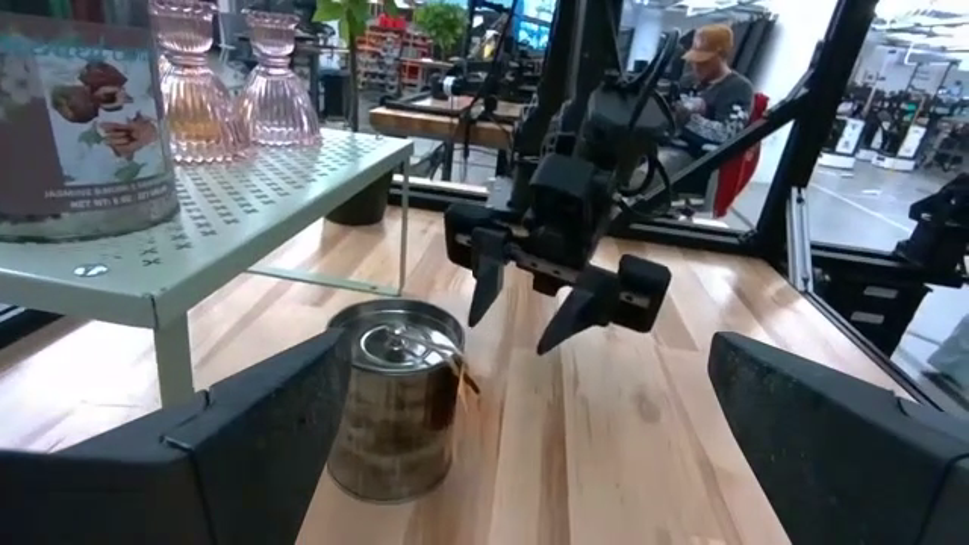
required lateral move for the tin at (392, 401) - left
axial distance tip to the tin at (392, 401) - 11.0 cm
